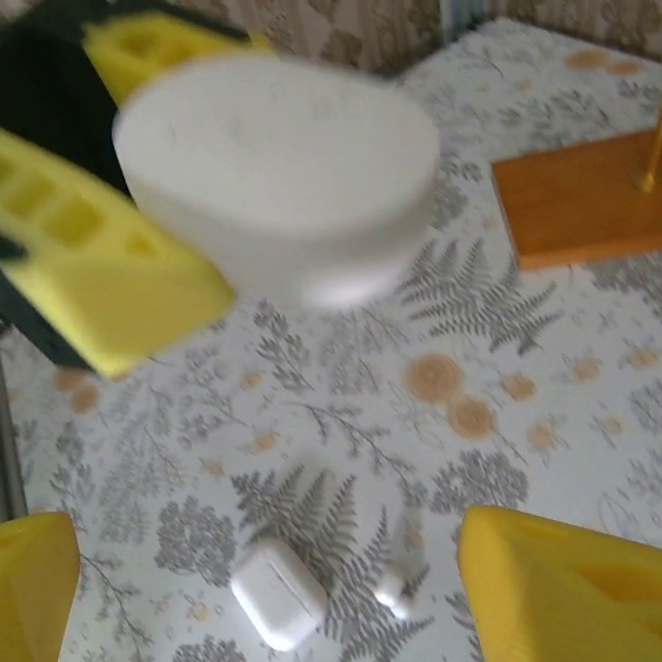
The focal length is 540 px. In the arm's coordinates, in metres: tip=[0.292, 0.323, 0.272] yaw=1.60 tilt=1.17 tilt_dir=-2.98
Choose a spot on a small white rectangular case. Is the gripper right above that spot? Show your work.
Small white rectangular case: pixel (279, 596)
Going straight down, the gripper lands: below the image
Gap right in the image ≈ -0.065 m
Gap up in the image ≈ 0.052 m
Image right, in the arm's axes = (cos(yaw), sin(yaw)) = (cos(1.60), sin(1.60)) = (-0.029, 1.000)
Image up, in the arm's axes = (-sin(yaw), cos(yaw)) = (-1.000, -0.029)
Move = gap right × image right + gap up × image up = -0.065 × (-0.029, 1.000) + 0.052 × (-1.000, -0.029) = (-0.050, -0.067) m
Target = tip + move = (0.292, 0.323) + (-0.050, -0.067) = (0.242, 0.256) m
Length of the move = √((-0.050)² + (-0.067)²) = 0.084 m
Lined up (within 0.02 m)? 0.084 ≥ 0.02, so no
